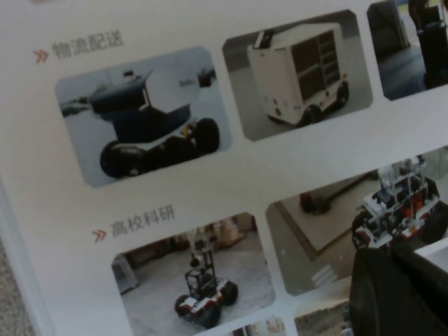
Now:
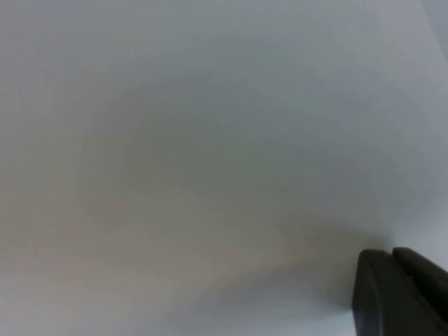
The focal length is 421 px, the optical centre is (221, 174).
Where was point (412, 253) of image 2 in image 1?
on the gripper
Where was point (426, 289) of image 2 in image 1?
on the gripper
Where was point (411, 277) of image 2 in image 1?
on the gripper
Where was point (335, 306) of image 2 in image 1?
out of view
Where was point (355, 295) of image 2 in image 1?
on the gripper
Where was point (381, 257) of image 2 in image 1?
on the gripper
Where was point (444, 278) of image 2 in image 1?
on the gripper
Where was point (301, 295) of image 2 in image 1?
out of view
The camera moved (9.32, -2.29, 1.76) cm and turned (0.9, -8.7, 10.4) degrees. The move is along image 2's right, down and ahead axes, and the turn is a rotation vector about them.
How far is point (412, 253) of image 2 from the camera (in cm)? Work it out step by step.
Same point in image 1: it moves with the camera, so can't triangulate
Estimated depth ≈ 10.6 cm
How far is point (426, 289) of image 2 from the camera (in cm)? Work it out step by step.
Same point in image 1: it moves with the camera, so can't triangulate
Estimated depth ≈ 8.9 cm
